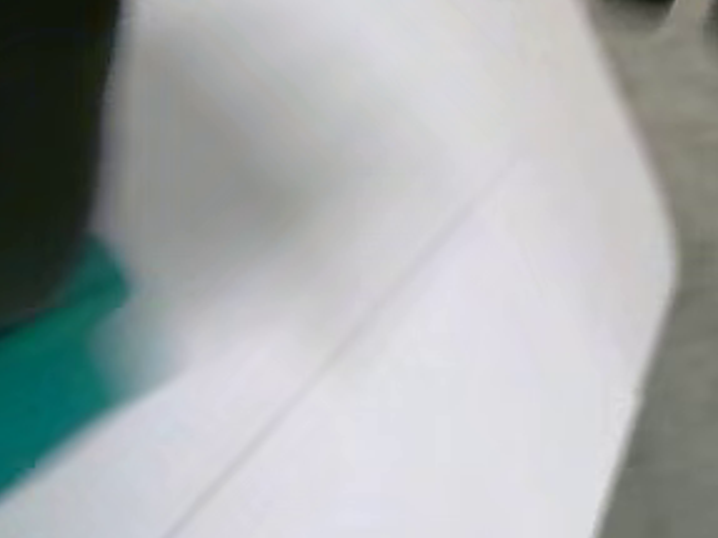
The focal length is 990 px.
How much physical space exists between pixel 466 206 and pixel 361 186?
0.065 m

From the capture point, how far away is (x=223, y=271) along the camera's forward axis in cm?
22.8

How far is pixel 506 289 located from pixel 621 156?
0.211 meters

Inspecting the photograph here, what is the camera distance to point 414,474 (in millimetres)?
265

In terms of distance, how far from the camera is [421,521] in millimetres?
261

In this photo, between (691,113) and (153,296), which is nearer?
(153,296)

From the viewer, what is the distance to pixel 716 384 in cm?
60.7

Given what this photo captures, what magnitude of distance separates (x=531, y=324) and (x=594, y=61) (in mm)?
229

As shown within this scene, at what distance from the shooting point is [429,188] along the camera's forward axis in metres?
0.320

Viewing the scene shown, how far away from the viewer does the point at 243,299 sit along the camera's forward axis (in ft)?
0.759

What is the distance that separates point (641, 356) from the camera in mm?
449

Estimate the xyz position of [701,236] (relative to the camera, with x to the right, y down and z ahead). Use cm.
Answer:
(20.5, -2.0, 57.1)

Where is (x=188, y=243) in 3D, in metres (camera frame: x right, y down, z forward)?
(-0.036, -0.006, 0.222)

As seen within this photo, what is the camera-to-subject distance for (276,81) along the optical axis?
0.267 meters

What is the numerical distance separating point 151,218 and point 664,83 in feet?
1.324

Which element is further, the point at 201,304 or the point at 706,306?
the point at 706,306

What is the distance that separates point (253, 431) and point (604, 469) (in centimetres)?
19.4

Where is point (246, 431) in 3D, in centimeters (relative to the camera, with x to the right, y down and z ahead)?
(-2.4, 3.5, 21.9)

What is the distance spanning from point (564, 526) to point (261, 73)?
179mm

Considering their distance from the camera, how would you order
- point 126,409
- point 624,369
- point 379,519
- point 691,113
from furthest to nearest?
point 691,113 > point 624,369 > point 379,519 > point 126,409

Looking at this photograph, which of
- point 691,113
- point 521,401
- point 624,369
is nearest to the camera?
point 521,401

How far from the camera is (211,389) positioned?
0.214 metres

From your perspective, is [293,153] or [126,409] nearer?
[126,409]
